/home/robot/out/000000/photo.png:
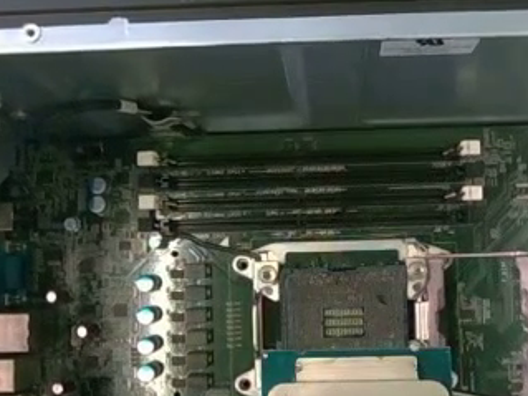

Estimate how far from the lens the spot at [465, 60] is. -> 217 millimetres
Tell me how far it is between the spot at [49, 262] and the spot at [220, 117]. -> 109 millimetres
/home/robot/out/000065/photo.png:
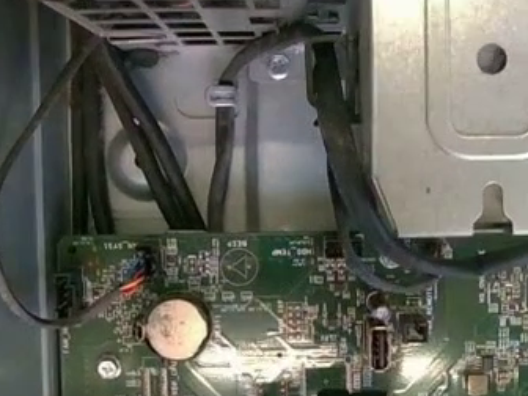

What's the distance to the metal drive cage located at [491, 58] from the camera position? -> 122 millimetres
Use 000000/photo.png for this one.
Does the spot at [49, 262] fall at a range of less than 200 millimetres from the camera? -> no
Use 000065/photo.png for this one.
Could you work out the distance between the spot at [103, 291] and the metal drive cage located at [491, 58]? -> 146 millimetres
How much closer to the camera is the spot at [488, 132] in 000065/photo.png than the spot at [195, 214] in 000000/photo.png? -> 194 millimetres
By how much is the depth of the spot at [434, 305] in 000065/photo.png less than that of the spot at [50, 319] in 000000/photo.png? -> 105 millimetres
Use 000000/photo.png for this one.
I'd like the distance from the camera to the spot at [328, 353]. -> 159 millimetres
